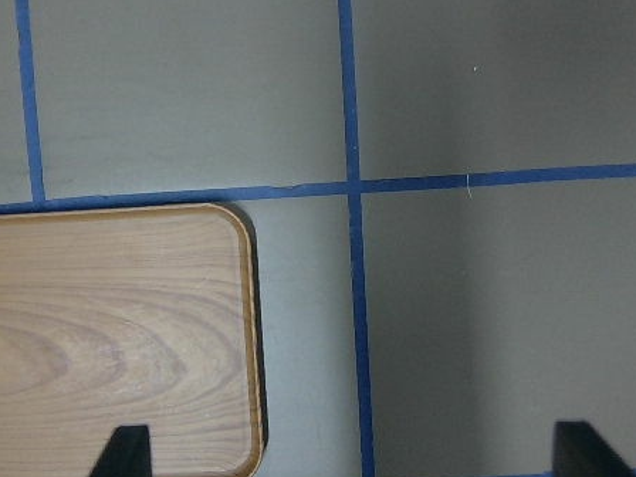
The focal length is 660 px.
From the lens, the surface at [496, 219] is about 50.9 cm away.
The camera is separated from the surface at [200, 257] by 50.7 cm.
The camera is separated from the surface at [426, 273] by 51.4 cm.
